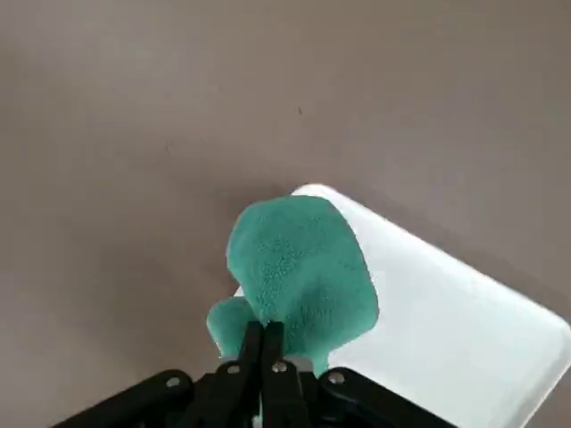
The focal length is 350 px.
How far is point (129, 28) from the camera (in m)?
0.405
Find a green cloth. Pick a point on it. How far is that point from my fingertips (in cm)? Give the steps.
Where the fingertips would meet: at (267, 336), depth ≈ 15.6 cm
Green cloth: at (294, 256), depth ≈ 16.5 cm
Forward = object depth - fingertip depth = 16.5 - 15.6 = 0.9 cm
Right of the fingertips ≈ 1.2 cm
Down from the fingertips ≈ -3.5 cm
Straight-line distance = sqrt(forward^2 + right^2 + down^2) = sqrt(0.9^2 + 1.2^2 + (-3.5)^2) = 3.8 cm
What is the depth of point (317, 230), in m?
0.174
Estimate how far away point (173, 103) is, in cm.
39.8
